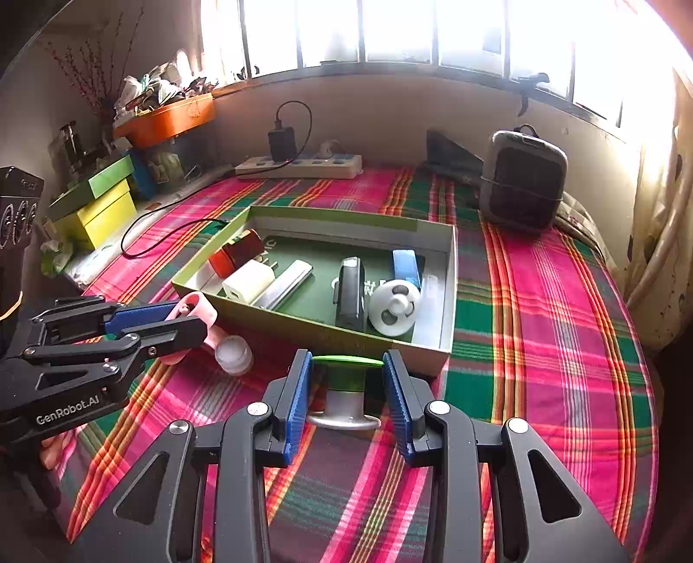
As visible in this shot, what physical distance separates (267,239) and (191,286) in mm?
109

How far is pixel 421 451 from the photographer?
0.207 ft

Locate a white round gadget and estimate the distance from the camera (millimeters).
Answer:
(394,308), 196 millimeters

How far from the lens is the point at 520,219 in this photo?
11.40 inches

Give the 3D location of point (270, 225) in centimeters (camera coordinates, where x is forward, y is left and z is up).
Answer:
(31.6, 9.3, 8.1)

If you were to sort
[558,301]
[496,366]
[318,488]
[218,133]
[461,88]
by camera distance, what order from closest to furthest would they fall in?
[318,488]
[496,366]
[558,301]
[461,88]
[218,133]

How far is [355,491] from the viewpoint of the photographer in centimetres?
12.4

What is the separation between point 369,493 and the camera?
123 millimetres

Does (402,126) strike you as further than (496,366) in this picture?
Yes

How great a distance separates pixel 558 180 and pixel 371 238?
0.257 m

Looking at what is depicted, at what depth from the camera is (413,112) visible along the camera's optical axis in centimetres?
40.9

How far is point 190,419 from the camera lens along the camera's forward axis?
0.156 meters

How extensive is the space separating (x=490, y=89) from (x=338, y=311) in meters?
0.478

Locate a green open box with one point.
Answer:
(303,323)

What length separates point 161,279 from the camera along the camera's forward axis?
0.273 meters

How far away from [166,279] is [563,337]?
1.422 ft

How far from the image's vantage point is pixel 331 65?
1.277ft

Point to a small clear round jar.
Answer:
[234,353]

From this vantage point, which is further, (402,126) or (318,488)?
(402,126)

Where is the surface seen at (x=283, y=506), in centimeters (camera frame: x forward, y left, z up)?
(11.7, 3.7, -12.8)
